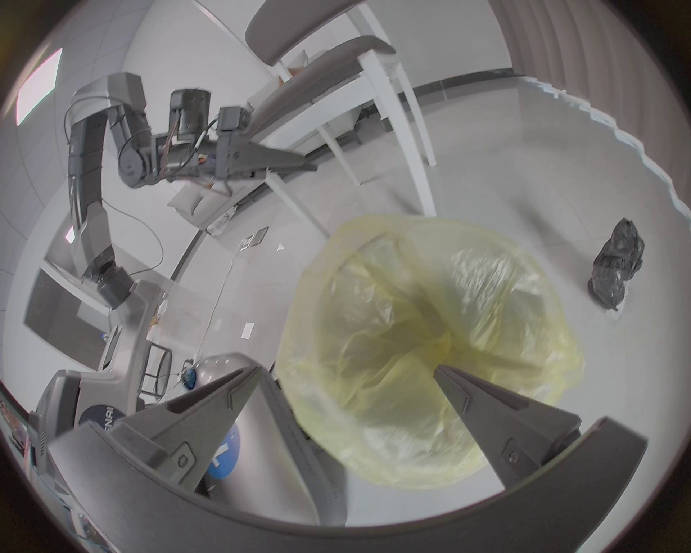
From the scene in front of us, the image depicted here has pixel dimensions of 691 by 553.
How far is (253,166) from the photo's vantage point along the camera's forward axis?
18.8 centimetres

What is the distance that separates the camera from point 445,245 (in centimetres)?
16.9

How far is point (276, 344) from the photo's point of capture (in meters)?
0.560

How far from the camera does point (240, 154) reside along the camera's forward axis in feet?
0.576

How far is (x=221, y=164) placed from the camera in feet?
0.575

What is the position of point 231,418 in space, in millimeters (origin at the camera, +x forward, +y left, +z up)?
(60, 48, -60)

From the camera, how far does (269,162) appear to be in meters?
0.190

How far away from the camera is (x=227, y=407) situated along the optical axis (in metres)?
0.058

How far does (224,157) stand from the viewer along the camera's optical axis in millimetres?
170

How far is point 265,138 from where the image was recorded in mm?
317
